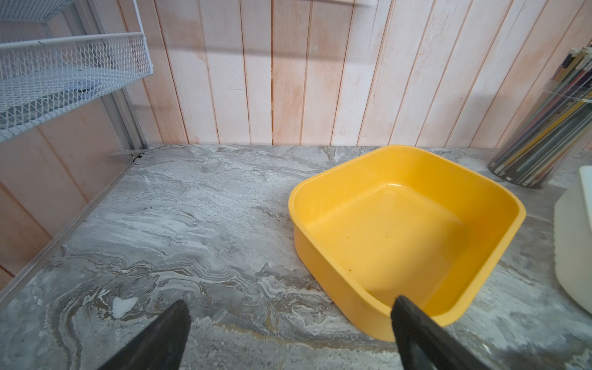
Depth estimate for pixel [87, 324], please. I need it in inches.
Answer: About 7.0 in
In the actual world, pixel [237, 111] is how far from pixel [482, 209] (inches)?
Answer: About 17.0 in
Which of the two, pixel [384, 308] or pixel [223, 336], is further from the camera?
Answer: Pixel [223, 336]
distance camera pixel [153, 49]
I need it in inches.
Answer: About 14.5 in
